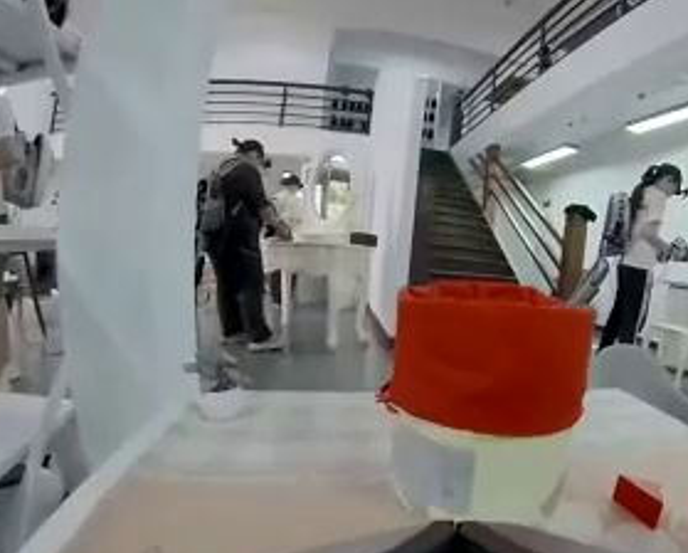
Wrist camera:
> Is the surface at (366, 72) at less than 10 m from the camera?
yes
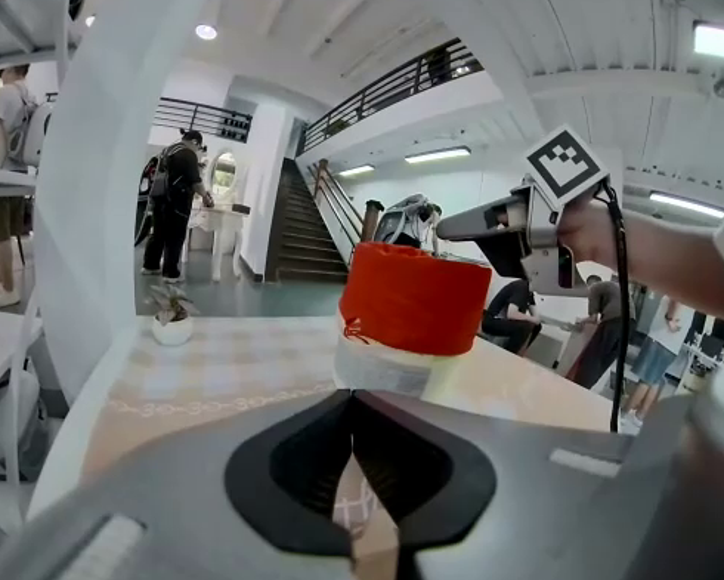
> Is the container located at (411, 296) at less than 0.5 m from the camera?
yes
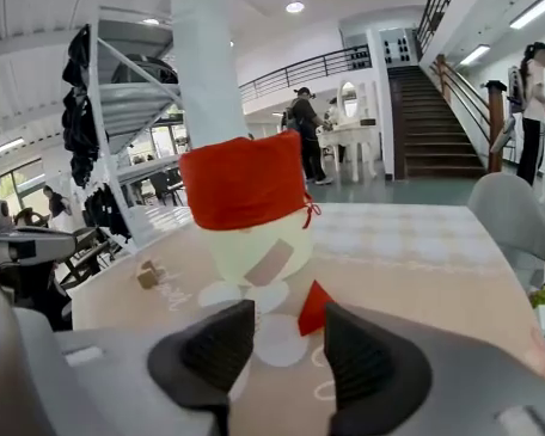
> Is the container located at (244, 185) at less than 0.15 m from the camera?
no
